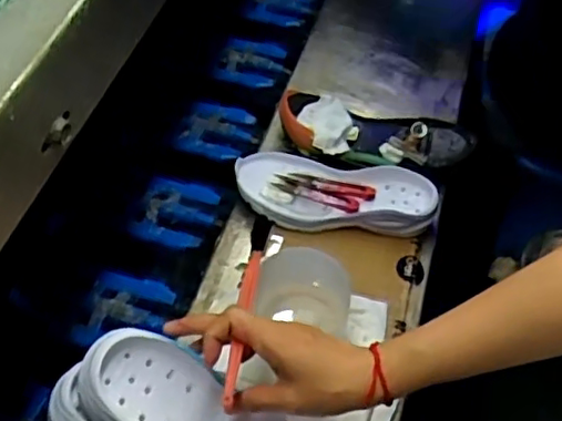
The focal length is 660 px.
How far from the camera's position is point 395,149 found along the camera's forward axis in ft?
2.660

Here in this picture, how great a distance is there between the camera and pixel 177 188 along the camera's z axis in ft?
2.774

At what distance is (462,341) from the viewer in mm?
450

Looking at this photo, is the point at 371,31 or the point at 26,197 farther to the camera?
the point at 371,31

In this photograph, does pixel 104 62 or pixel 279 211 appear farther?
pixel 279 211

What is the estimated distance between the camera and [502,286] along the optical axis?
0.456 metres

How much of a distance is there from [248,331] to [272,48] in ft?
2.062

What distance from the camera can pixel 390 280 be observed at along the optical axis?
726 mm

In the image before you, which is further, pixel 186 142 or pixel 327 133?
pixel 186 142

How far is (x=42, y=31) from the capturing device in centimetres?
38.4

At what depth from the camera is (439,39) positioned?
4.132ft

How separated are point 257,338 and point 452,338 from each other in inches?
5.45

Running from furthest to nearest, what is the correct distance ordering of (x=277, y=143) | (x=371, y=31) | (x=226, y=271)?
1. (x=371, y=31)
2. (x=277, y=143)
3. (x=226, y=271)

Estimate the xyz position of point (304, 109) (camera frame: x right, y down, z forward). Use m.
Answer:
(0.031, -0.131, 0.849)

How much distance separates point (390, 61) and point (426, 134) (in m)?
0.192

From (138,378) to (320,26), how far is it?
0.636 metres

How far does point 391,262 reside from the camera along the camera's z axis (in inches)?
29.58

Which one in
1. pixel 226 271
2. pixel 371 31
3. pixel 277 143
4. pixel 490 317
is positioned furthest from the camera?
pixel 371 31

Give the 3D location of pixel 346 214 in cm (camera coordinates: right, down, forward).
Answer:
(7.5, 0.4, 74.8)

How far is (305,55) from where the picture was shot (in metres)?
0.955

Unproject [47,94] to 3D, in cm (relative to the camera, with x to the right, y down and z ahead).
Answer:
(-13.7, -6.9, 40.2)

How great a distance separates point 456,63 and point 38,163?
0.766m

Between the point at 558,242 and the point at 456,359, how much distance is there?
83.7 centimetres
